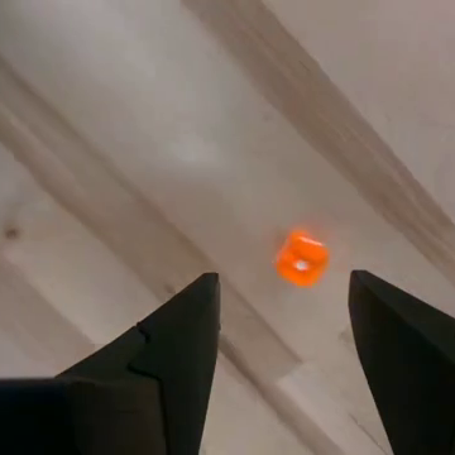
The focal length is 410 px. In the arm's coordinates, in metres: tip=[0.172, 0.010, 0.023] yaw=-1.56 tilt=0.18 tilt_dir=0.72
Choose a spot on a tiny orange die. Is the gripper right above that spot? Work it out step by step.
Tiny orange die: pixel (300, 258)
Going straight down, the gripper lands at: (298, 255)
Error right in the picture ≈ 0.001 m
Error up in the picture ≈ -0.001 m
Picture right, in the arm's axes = (cos(yaw), sin(yaw)) = (cos(-1.56), sin(-1.56)) = (0.011, -1.000)
Picture up, in the arm's axes = (-sin(yaw), cos(yaw)) = (1.000, 0.011)
Move = error right * picture right + error up * picture up = 0.001 * (0.011, -1.000) + (-0.001) * (1.000, 0.011) = (-0.001, -0.001) m
Target = tip + move = (0.172, 0.010) + (-0.001, -0.001) = (0.171, 0.009) m
Length of the move = sqrt((-0.001)^2 + (-0.001)^2) = 0.001 m
Lined up (within 0.02 m)? 0.001 < 0.02, so yes
